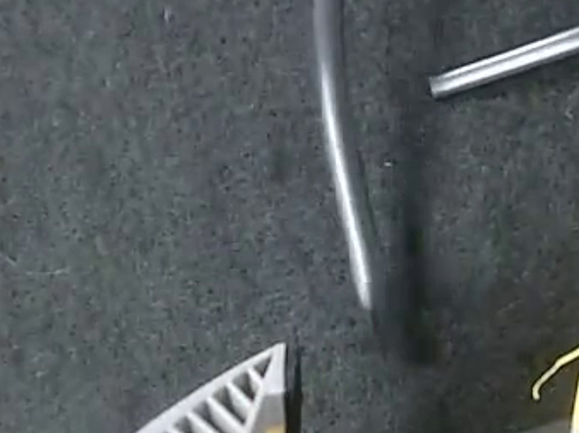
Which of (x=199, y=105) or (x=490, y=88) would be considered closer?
(x=490, y=88)

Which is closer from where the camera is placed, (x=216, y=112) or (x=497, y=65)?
(x=497, y=65)

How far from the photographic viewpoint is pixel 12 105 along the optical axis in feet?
0.623

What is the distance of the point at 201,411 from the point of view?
0.111 metres

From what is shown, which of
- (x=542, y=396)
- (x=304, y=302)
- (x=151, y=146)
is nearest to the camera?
(x=542, y=396)

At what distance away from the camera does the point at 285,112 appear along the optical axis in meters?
0.161

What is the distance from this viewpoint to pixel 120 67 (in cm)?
17.9

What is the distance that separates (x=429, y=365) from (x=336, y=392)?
0.062 ft

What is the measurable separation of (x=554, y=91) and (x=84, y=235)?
0.104m

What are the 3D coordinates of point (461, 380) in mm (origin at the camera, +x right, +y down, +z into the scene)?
(31, 30, 137)

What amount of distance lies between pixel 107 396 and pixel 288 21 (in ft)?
0.289

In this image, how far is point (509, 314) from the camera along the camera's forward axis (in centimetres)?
13.5

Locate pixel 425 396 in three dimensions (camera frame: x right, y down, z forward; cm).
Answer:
(2.5, 3.3, 13.9)

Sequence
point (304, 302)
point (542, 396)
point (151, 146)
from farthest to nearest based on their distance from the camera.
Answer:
point (151, 146), point (304, 302), point (542, 396)

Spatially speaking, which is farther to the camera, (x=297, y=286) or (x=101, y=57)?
(x=101, y=57)

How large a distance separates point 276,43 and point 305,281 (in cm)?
5.0

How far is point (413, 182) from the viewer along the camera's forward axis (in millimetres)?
147

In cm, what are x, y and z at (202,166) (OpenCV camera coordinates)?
(-1.8, -1.0, 16.7)

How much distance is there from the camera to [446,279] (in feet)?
0.463

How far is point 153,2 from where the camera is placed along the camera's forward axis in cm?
17.8

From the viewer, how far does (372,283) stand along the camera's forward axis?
0.147 m

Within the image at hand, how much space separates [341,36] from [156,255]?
0.197ft

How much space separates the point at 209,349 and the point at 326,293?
0.028 m
